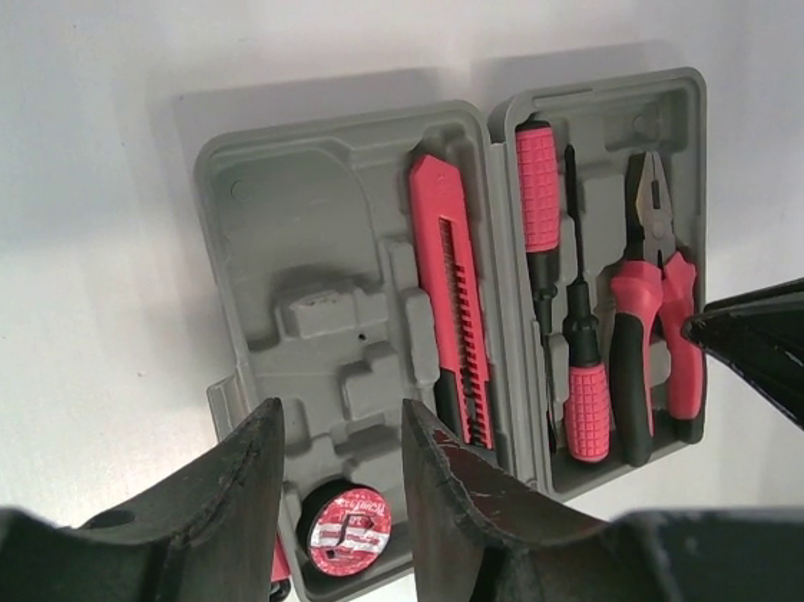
Within the frame, could more equal-width items be lined up side by side to the left of the thick red-handled screwdriver at (536, 172) than to its right?
(A) yes
(B) no
Answer: A
To centre the thin red-handled screwdriver at (581, 344) in the photo, should the camera be panned right or left?
(A) left
(B) right
Answer: B
